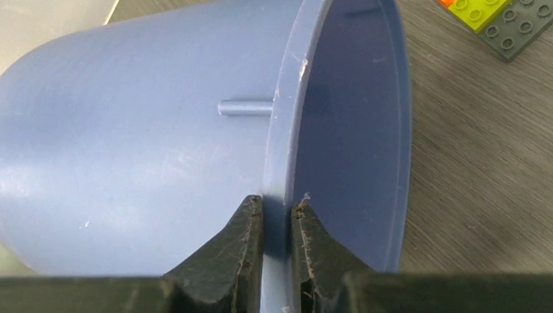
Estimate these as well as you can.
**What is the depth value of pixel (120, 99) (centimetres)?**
That's 18.5 cm.

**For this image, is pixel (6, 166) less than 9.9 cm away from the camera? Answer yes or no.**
No

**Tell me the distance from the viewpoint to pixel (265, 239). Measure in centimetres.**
13.9 cm from the camera.

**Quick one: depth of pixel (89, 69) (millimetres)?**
205 mm, roughly.

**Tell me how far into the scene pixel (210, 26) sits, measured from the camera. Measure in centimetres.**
That's 18.3 cm.

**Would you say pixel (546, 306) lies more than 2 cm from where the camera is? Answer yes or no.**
Yes

